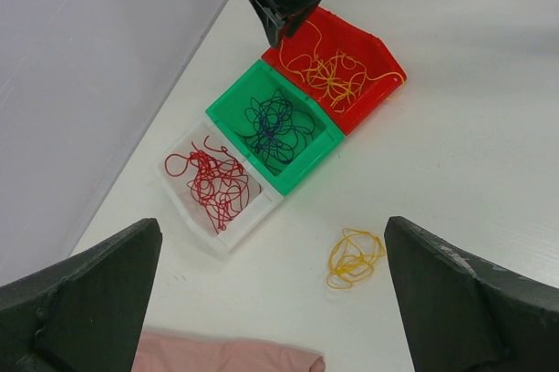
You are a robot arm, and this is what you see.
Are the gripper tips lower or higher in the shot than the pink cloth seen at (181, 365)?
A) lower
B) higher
B
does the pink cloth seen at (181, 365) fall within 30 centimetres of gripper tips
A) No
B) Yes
A
